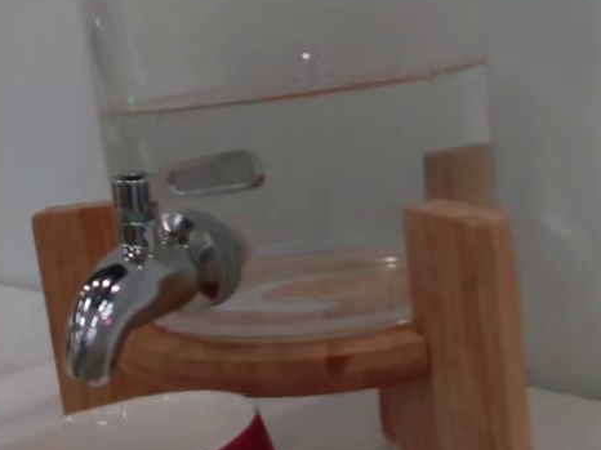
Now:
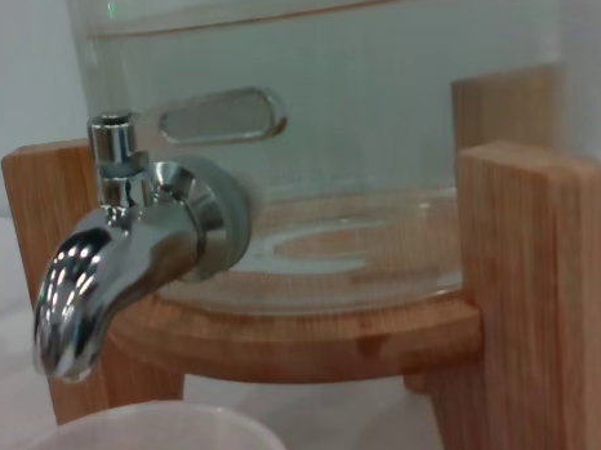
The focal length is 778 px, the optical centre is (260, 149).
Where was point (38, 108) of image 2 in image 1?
[52, 184]
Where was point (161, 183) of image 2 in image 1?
[168, 231]
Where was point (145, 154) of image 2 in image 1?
[156, 204]
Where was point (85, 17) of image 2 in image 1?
[110, 99]
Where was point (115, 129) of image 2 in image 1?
[134, 184]
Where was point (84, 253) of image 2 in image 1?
[105, 283]
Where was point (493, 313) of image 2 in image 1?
[435, 338]
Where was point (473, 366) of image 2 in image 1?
[422, 385]
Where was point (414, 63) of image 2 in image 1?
[371, 137]
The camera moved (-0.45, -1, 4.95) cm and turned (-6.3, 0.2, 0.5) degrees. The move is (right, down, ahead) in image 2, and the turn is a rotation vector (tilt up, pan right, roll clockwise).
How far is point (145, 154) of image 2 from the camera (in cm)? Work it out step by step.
Match in image 1: (156, 204)
Lens distortion: small
Without the rotation = (156, 204) rotated by (6.3, -0.2, -0.5) degrees = (154, 119)
Shift in y = 119 - 154 = -35 px
Pixels from centre = 119 - 149 = -30 px
Depth = (focal length · move down - pixels from centre · move ahead) / shift = (778 · (-1) - (-30) · 4.95) / (-35) = (-778 - (-148.5)) / (-35) = -629.5 / (-35) = 18.0 cm
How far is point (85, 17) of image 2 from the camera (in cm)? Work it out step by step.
Match in image 1: (110, 99)
Lens distortion: small
Without the rotation = (110, 99) rotated by (6.3, -0.2, -0.5) degrees = (104, 13)
Shift in x = 104 - 85 = 19 px
Pixels from centre = 104 - 260 = -156 px
Depth = (focal length · move right - pixels from centre · move ahead) / shift = (778 · (-0.45) - (-156) · 4.95) / 19 = (-350.1 - (-772.2)) / 19 = 422.1 / 19 = 22.2 cm
